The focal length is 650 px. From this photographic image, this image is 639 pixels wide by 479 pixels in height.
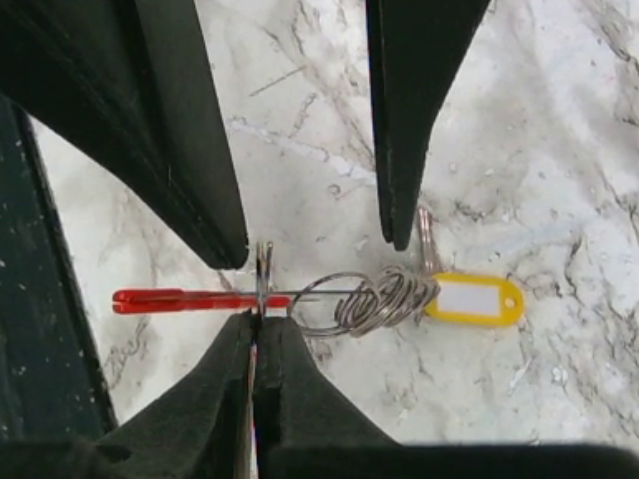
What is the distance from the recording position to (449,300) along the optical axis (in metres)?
0.309

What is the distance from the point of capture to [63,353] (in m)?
0.340

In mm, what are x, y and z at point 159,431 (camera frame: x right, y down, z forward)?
(-20, 24, 79)

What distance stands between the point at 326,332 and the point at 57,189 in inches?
6.60

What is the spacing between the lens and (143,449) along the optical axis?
72 millimetres

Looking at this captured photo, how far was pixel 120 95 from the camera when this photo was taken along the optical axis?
0.304ft

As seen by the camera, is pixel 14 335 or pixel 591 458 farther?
pixel 14 335

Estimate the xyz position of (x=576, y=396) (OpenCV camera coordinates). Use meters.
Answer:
(0.116, 0.071, 0.298)

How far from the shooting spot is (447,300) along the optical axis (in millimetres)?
309

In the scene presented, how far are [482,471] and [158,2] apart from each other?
0.098 meters

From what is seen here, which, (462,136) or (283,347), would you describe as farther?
(462,136)

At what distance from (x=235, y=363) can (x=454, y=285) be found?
0.706 ft

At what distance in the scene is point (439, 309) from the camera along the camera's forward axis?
0.309m

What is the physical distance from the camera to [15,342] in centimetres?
34.5

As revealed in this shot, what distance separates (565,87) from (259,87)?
150 millimetres

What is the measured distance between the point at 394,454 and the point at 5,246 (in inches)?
14.36

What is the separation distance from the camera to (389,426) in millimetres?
309

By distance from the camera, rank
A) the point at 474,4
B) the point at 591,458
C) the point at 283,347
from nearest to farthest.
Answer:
the point at 591,458, the point at 474,4, the point at 283,347

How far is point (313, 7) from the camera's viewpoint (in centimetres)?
33.7

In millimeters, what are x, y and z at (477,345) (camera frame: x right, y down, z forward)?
(73, 49, 307)

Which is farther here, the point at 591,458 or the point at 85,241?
the point at 85,241

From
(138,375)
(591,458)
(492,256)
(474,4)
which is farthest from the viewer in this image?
(138,375)

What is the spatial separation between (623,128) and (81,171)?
0.896 ft
